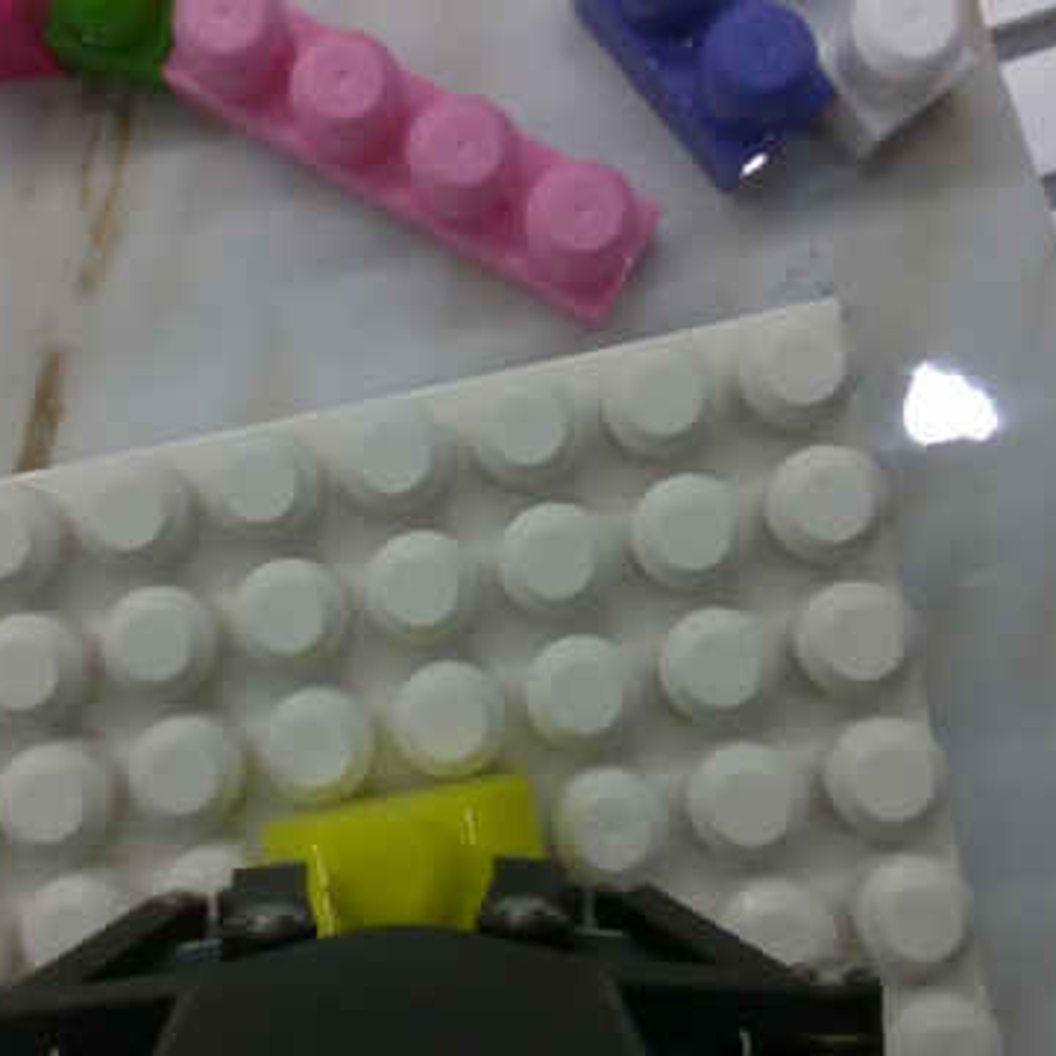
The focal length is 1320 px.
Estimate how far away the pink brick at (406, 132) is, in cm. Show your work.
Actual size ≈ 3.2 cm
Edges: (368, 200), (433, 85)
Apparent size = √((433 - 368)² + (200 - 85)²) = 132 px
Distance from the camera = focal length · actual size / apparent size = 1320 · 3.2 / 132 = 32.0 cm
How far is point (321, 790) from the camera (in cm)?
30.6
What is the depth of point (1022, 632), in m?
0.339
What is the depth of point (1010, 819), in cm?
33.8
